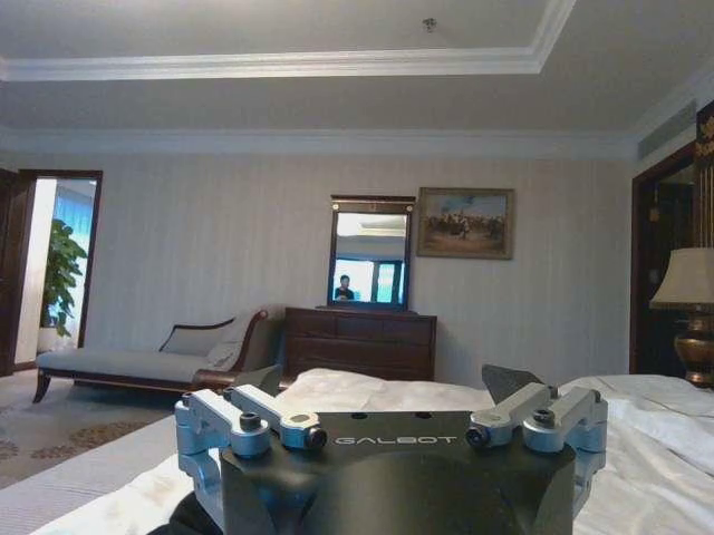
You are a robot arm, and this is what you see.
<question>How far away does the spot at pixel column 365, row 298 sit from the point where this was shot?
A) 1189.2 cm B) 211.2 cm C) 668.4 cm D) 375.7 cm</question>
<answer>D)</answer>
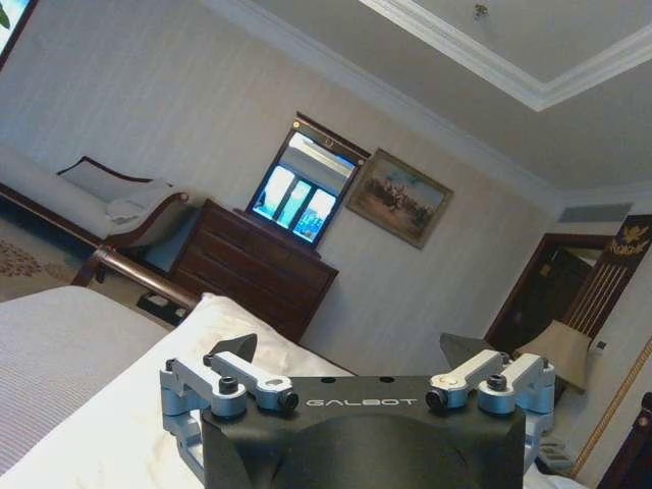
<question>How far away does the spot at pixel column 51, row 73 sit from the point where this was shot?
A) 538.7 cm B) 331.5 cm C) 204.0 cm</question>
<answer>B)</answer>
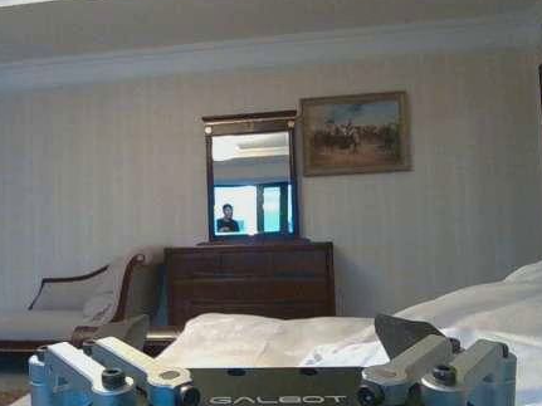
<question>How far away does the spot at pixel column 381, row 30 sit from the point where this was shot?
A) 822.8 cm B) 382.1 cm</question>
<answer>B)</answer>
